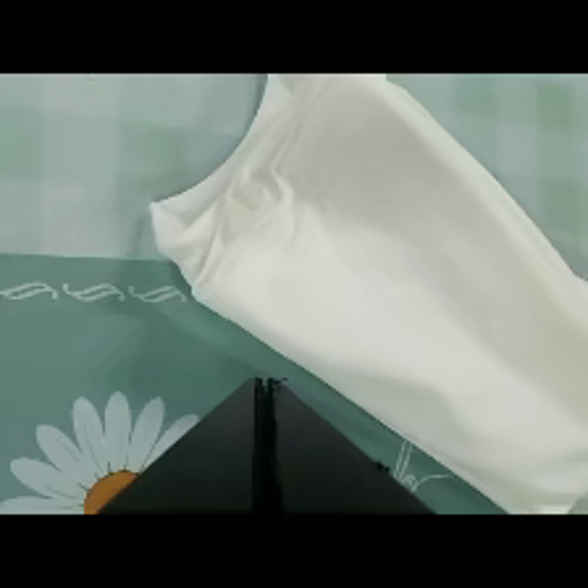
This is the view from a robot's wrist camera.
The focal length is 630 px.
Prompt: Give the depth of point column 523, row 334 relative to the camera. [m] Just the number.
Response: 0.449

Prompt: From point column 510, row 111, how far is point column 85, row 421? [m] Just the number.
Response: 0.361

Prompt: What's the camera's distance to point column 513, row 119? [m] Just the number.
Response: 0.459

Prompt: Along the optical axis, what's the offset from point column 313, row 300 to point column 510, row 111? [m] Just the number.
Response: 0.074

